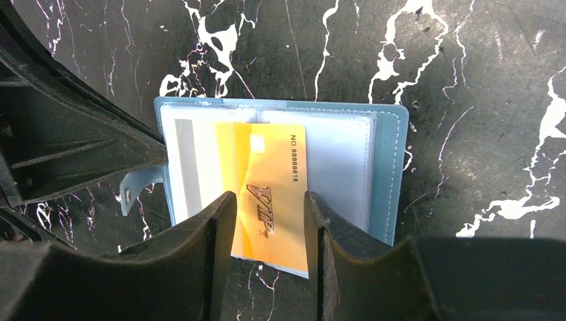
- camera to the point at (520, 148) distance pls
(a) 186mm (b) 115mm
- (b)
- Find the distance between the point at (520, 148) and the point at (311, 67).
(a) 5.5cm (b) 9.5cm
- (b)
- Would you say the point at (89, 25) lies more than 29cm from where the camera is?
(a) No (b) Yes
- (a)
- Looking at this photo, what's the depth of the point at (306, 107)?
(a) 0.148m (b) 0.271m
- (a)
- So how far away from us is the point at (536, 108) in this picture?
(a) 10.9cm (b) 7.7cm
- (a)
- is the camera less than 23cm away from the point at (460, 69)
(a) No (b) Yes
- (b)
